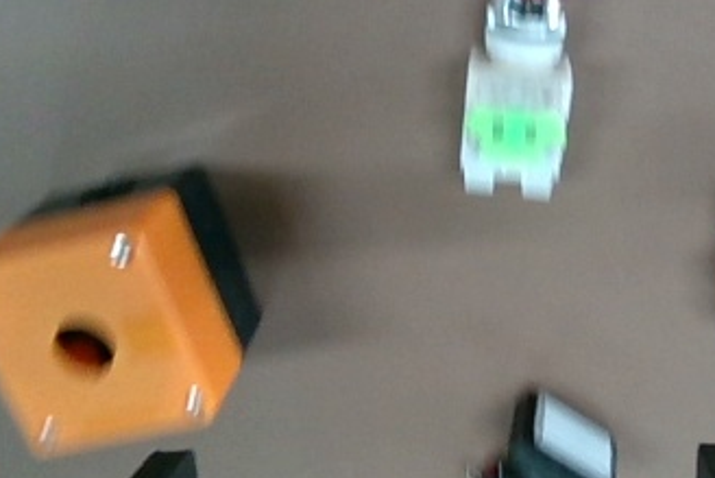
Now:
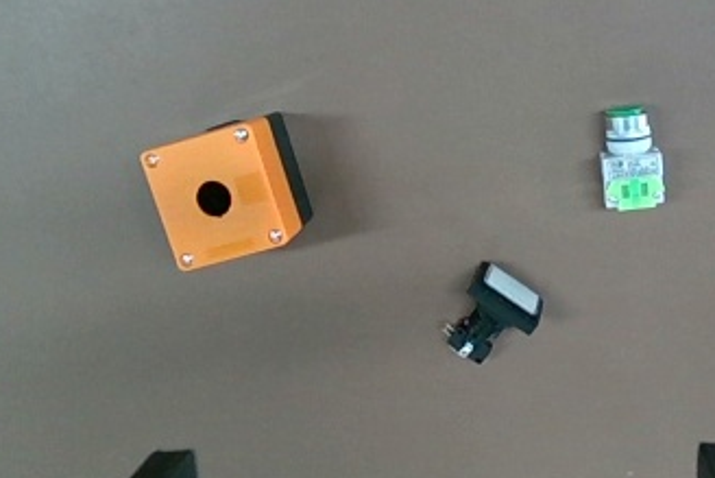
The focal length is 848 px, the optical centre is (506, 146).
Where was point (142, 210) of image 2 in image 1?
out of view
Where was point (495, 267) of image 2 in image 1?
[550, 406]
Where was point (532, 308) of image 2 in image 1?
[602, 472]
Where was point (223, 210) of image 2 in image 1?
[103, 361]
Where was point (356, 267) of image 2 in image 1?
[332, 389]
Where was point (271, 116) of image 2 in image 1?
[185, 182]
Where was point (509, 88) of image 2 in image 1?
[584, 137]
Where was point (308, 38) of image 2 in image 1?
[244, 45]
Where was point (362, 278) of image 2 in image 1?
[342, 403]
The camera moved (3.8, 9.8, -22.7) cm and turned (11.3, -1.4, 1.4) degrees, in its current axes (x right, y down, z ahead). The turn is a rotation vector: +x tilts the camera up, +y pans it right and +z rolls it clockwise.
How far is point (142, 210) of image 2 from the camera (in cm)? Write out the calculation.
In image 1: out of view, so can't triangulate
Depth ≈ 57.1 cm
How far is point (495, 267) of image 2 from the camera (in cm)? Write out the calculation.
In image 1: (550, 406)
Lens distortion: small
Without the rotation = (550, 406) rotated by (-11.3, 1.4, -1.4) degrees = (585, 603)
Shift in y = 603 − 267 = 336 px
Pixels from centre = 603 − 146 = 457 px
Depth = (focal length × move down − pixels from centre × move ahead) ÷ shift = (848 × 9.8 − 457 × (-22.7)) ÷ 336 = (8310.4 − (-10373.9)) ÷ 336 = 18684.3 ÷ 336 = 55.6 cm
